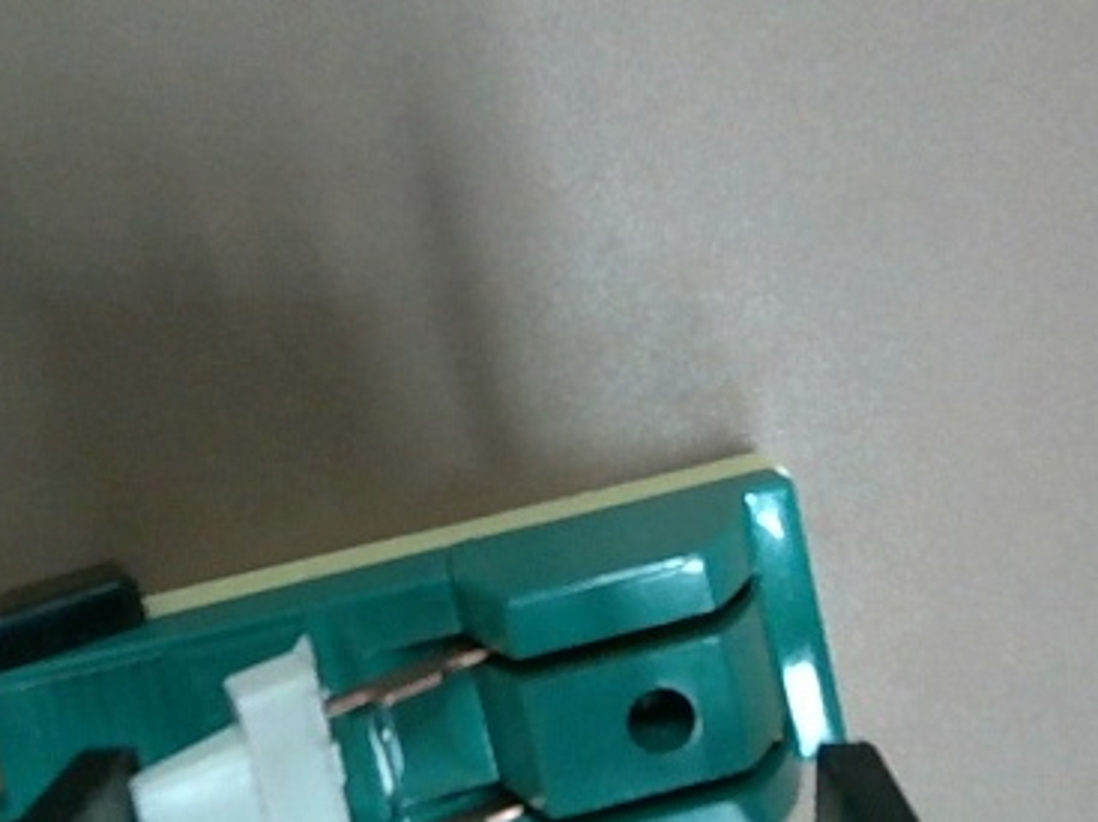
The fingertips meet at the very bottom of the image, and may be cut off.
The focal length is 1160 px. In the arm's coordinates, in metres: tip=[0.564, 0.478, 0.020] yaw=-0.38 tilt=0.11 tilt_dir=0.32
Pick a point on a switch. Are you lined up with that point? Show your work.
Switch: at (620, 688)
Going straight down, the gripper lands at: (478, 787)
Gap right in the picture ≈ 0.019 m
Gap up in the picture ≈ 0.018 m
Picture right, in the arm's axes = (cos(yaw), sin(yaw)) = (cos(-0.38), sin(-0.38)) = (0.929, -0.371)
Picture up, in the arm's axes = (-sin(yaw), cos(yaw)) = (0.371, 0.929)
Move = gap right · picture right + gap up · picture up = 0.019 · (0.929, -0.371) + 0.018 · (0.371, 0.929) = (0.024, 0.010) m
Goal = tip + move = (0.564, 0.478) + (0.024, 0.010) = (0.588, 0.488) m
Length of the move = √(0.024² + 0.010²) = 0.026 m
Lined up (within 0.02 m)? 0.026 ≥ 0.02, so no
